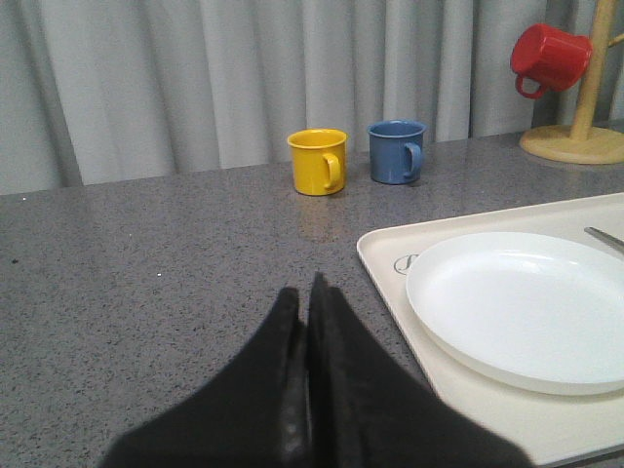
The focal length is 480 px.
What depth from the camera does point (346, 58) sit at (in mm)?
709

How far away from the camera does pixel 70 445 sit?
0.964 feet

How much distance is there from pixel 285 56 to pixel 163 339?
0.469 meters

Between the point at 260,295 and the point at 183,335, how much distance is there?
74 millimetres

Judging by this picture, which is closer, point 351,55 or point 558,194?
point 558,194

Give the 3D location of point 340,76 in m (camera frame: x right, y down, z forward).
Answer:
(0.042, -0.203, 0.717)

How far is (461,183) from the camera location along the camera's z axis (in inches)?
24.48

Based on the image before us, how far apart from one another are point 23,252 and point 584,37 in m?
0.723

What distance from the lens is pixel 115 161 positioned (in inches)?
27.60

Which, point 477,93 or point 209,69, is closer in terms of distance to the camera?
point 209,69

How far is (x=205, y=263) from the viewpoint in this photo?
0.478 m

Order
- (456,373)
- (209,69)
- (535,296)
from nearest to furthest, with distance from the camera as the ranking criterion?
(456,373) < (535,296) < (209,69)

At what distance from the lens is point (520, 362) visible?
0.327m

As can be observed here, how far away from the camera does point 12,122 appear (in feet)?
2.147

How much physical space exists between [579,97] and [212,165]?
54.5 centimetres

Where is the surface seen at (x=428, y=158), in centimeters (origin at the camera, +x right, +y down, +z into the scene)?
(17.4, -8.1, 71.9)

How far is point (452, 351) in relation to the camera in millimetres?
326

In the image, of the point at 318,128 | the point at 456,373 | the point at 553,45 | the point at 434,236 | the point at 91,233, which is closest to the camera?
the point at 456,373

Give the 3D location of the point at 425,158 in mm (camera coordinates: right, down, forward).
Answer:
(170, -81, 720)

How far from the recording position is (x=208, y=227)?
0.554m

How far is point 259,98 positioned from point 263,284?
1.171ft

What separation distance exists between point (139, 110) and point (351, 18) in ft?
1.081
